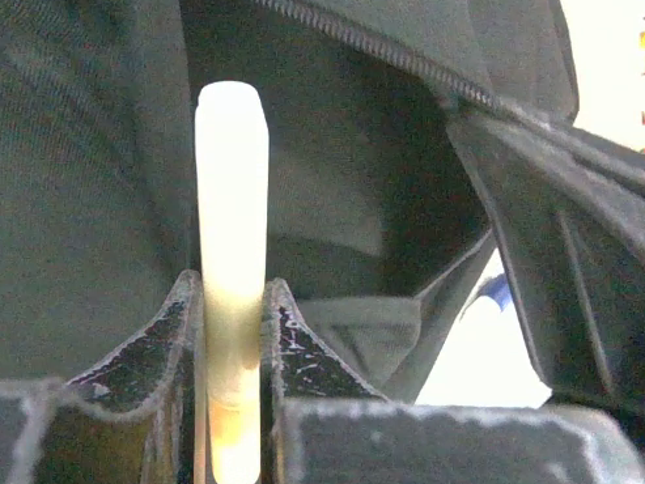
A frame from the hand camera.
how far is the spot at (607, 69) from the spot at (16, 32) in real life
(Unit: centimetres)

46.7

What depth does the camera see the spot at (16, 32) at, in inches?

5.4

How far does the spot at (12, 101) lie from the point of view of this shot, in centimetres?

14.8

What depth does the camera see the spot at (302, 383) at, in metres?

0.080

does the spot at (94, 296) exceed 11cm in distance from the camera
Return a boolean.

true

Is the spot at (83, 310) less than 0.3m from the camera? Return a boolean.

true

